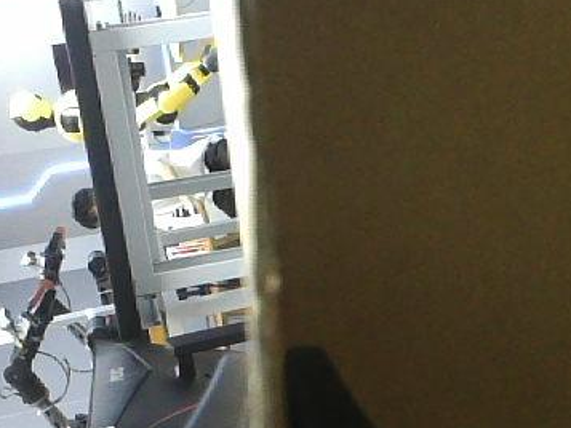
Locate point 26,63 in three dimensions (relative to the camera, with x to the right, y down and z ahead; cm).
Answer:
(-164.4, -96.1, 498.2)

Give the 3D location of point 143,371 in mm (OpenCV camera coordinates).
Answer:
(-252, 279, 1399)

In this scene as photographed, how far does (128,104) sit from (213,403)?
1.295 m

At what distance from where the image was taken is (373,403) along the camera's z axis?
0.144 meters

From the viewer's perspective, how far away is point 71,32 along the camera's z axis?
1.300m

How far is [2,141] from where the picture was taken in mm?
5038

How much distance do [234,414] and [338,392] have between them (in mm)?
14

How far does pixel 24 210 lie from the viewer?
203.53 inches

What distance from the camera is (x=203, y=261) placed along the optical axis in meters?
1.443

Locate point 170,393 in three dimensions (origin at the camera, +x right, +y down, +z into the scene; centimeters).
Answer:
(-19.5, 30.5, 134.5)

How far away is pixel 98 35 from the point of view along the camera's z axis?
1.314 metres

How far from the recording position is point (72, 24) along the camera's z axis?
129.8 centimetres

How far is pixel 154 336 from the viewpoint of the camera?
1454 millimetres

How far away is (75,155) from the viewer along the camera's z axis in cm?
519.5
